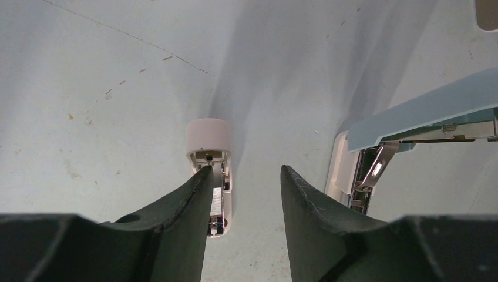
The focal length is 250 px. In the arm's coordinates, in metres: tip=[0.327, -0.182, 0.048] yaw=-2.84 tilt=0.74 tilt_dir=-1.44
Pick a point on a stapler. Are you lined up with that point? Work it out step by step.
Stapler: pixel (423, 111)
Where the gripper would land, going straight down: (238, 156)
Gap right in the picture: about 0.078 m
Gap up in the picture: about 0.036 m
Picture right, in the arm's axes = (cos(yaw), sin(yaw)) = (cos(-2.84), sin(-2.84)) = (-0.955, -0.297)
Picture up, in the arm's axes = (-sin(yaw), cos(yaw)) = (0.297, -0.955)
Move = gap right * picture right + gap up * picture up = 0.078 * (-0.955, -0.297) + 0.036 * (0.297, -0.955) = (-0.064, -0.058) m
Goal = tip + move = (0.327, -0.182) + (-0.064, -0.058) = (0.263, -0.240) m
Distance to move = sqrt((-0.064)^2 + (-0.058)^2) = 0.086 m
Lined up (within 0.02 m)? 0.086 >= 0.02, so no
